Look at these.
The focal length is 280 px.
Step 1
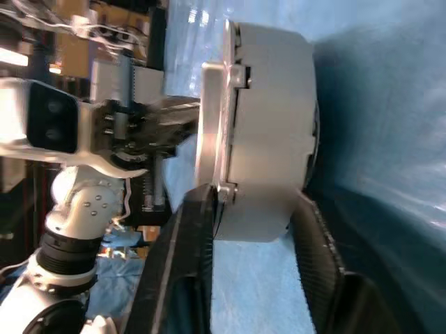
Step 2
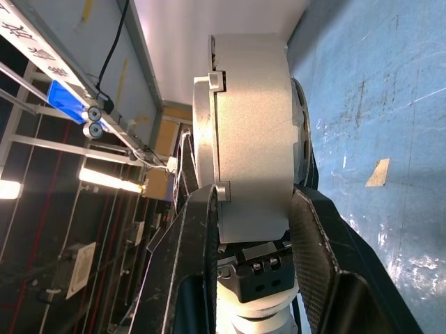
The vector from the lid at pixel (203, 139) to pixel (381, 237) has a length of 20.7 centimetres.
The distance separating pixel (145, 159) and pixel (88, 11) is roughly 69.3 centimetres.
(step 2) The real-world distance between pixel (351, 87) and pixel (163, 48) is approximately 65.5 centimetres.
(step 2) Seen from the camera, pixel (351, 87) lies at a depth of 34.7 centimetres.
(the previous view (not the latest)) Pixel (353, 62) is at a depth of 9.9 centimetres.
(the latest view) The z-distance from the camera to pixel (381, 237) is 23.0 centimetres.
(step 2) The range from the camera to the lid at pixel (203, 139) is 9.6 centimetres.
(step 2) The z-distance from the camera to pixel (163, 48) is 84.1 centimetres.
